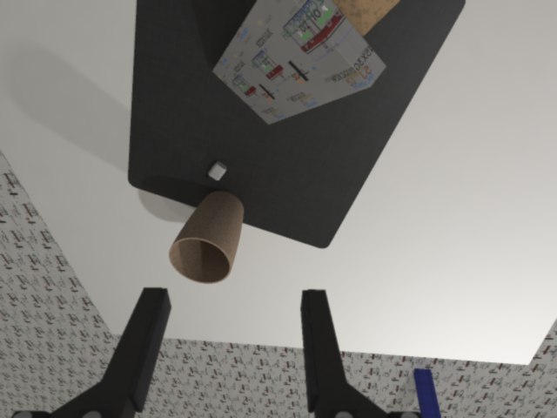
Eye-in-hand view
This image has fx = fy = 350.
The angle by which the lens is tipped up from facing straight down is 37 deg.
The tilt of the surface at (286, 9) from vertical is 40 deg.
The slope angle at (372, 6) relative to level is 0 deg.
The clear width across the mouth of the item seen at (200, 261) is 8 cm.
